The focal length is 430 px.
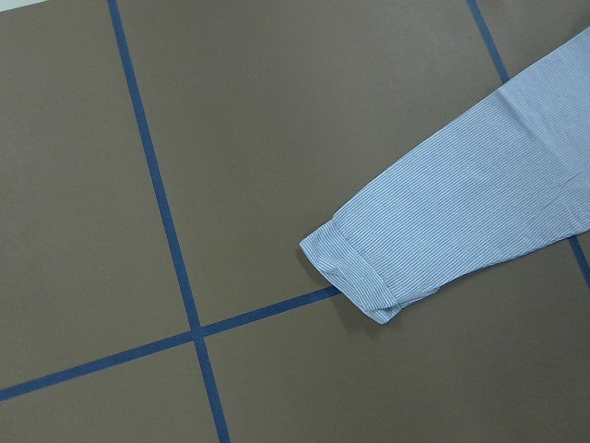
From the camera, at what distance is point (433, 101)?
474 mm

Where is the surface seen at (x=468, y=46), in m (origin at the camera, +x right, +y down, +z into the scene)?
(0.198, -0.203, 0.489)

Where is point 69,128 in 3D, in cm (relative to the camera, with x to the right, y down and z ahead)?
(-23.5, -9.9, 44.6)

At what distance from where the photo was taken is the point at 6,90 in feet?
1.478

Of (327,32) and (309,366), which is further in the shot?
(327,32)

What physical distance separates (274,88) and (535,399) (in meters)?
0.413

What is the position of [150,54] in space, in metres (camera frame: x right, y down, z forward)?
(-0.158, -0.184, 0.467)

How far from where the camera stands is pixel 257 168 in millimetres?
449

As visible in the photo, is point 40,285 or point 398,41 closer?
point 40,285

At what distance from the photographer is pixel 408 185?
45.1cm

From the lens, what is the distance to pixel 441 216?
44.7cm

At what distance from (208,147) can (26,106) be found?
0.196 metres

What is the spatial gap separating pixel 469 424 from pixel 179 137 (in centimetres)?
40.7

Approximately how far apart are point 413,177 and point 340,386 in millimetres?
224

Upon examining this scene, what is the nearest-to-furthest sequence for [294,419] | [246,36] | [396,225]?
[294,419]
[396,225]
[246,36]

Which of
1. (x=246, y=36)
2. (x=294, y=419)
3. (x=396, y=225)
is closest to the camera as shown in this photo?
(x=294, y=419)

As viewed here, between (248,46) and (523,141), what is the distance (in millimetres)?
320

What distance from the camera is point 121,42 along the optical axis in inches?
18.41

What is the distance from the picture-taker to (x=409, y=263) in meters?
0.432

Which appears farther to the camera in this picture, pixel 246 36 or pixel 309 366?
pixel 246 36

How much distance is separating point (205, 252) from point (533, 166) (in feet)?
1.188

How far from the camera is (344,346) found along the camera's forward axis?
41.9cm

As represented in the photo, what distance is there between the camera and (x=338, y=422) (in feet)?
1.332
